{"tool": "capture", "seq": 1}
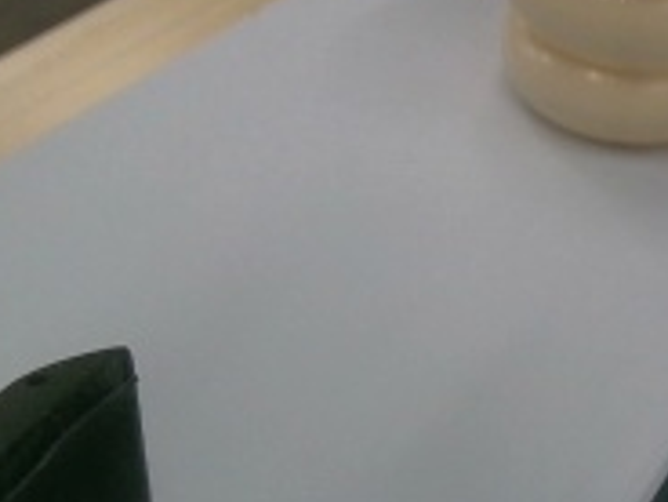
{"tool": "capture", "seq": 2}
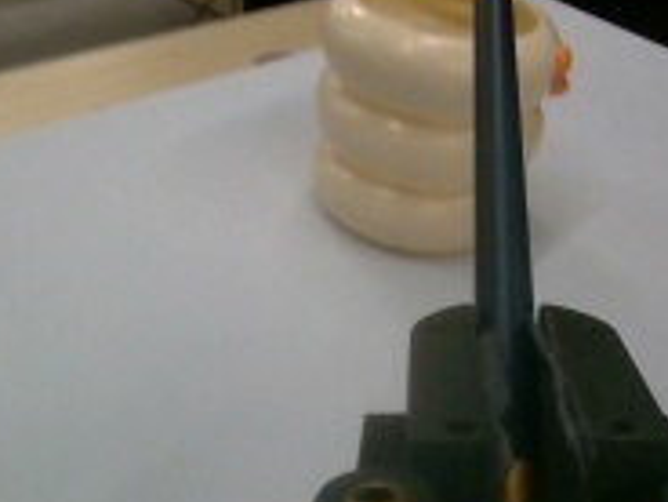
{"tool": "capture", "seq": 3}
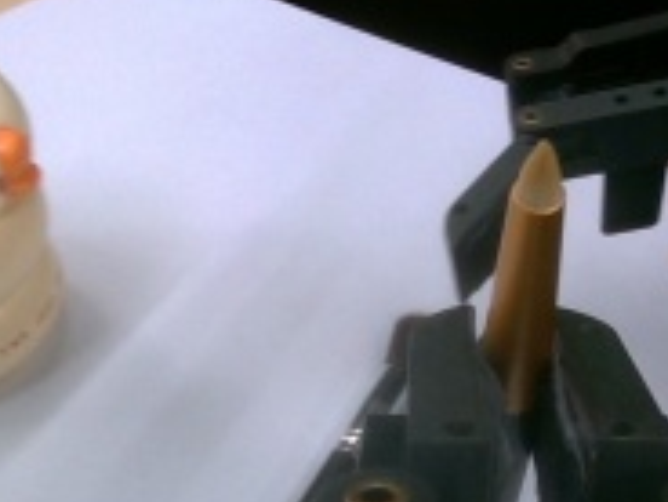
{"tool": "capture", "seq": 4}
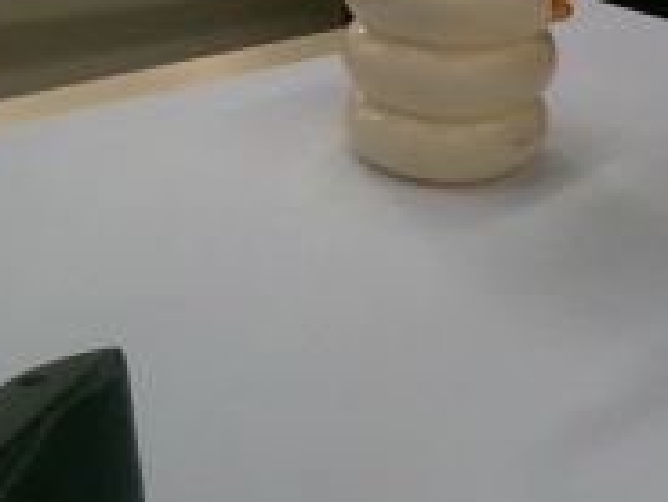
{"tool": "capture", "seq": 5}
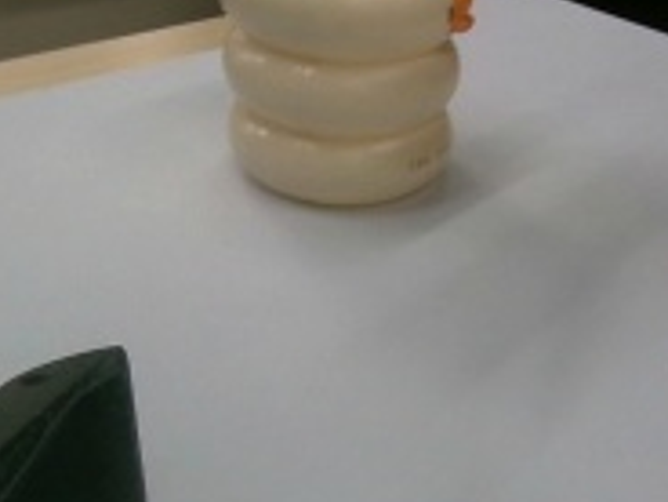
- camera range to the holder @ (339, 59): 12.5 in
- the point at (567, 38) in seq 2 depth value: 23.3 in
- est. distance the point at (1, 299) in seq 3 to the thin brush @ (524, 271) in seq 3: 9.3 in
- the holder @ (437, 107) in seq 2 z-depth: 12.2 in
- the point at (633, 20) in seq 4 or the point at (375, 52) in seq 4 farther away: The point at (633, 20) in seq 4
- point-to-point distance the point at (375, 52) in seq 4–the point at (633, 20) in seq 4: 14.4 in
